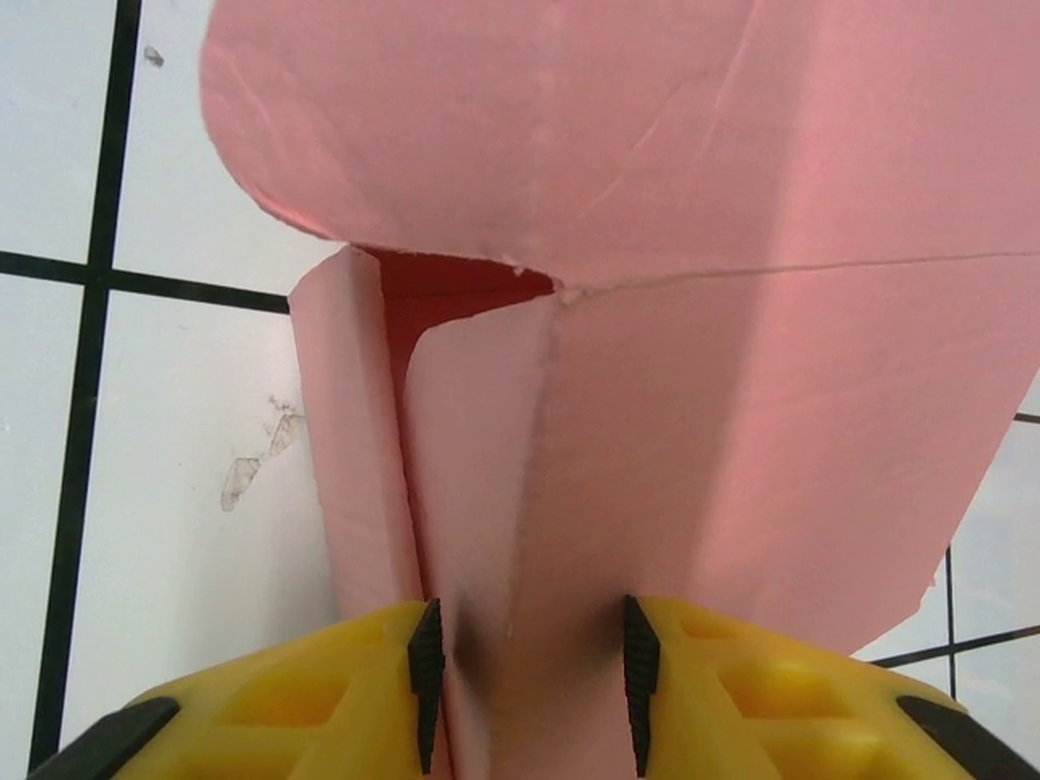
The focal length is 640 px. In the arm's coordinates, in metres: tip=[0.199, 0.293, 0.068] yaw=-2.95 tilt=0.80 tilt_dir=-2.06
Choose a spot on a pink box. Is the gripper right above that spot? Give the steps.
Pink box: at (683, 374)
Spot straight below the gripper: (533, 633)
Gap right in the image ≈ 0.011 m
Gap up in the image ≈ 0.036 m
Image right, in the arm's axes = (cos(yaw), sin(yaw)) = (cos(-2.95), sin(-2.95)) = (-0.982, -0.190)
Image up, in the arm's axes = (-sin(yaw), cos(yaw)) = (0.190, -0.982)
Move = gap right × image right + gap up × image up = 0.011 × (-0.982, -0.190) + 0.036 × (0.190, -0.982) = (-0.004, -0.037) m
Target = tip + move = (0.199, 0.293) + (-0.004, -0.037) = (0.195, 0.256) m
Distance to move = √((-0.004)² + (-0.037)²) = 0.037 m
Lined up (within 0.02 m)? 0.037 ≥ 0.02, so no
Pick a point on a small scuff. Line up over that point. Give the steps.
Small scuff: at (244, 473)
Spot straight below the gripper: (533, 633)
Gap right in the image ≈ -0.031 m
Gap up in the image ≈ 0.024 m
Image right, in the arm's axes = (cos(yaw), sin(yaw)) = (cos(-2.95), sin(-2.95)) = (-0.982, -0.190)
Image up, in the arm's axes = (-sin(yaw), cos(yaw)) = (0.190, -0.982)
Move = gap right × image right + gap up × image up = -0.031 × (-0.982, -0.190) + 0.024 × (0.190, -0.982) = (0.035, -0.018) m
Target = tip + move = (0.199, 0.293) + (0.035, -0.018) = (0.234, 0.275) m
Distance to move = √(0.035² + (-0.018)²) = 0.039 m
Already lined up (within 0.02 m)? 0.039 ≥ 0.02, so no
